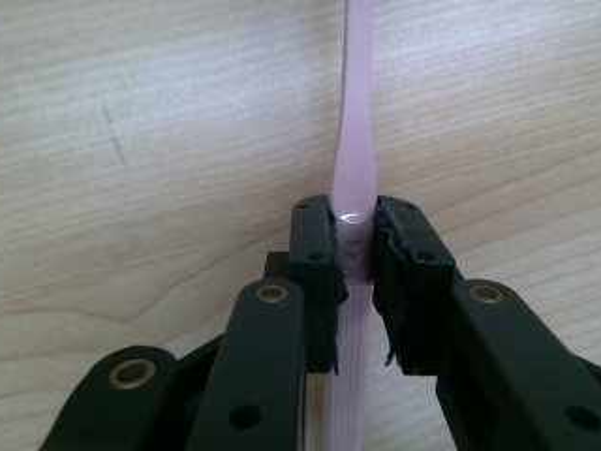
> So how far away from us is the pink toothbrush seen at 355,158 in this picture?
The depth is 9.2 cm.
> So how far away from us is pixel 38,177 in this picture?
The depth is 12.1 cm.
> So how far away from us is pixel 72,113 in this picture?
The depth is 11.9 cm.
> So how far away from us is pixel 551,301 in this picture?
The depth is 13.3 cm.
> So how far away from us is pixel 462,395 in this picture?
The depth is 7.1 cm.
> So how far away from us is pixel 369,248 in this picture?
The depth is 9.6 cm.
